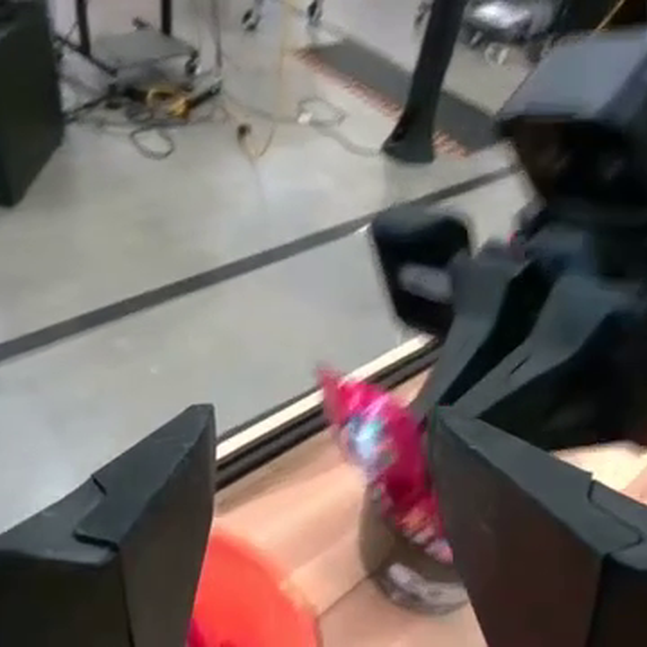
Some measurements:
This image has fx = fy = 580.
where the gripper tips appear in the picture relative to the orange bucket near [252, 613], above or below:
above
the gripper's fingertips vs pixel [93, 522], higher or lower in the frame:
higher
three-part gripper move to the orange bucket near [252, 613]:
left: 23 millimeters, down: 237 millimeters, forward: 185 millimeters
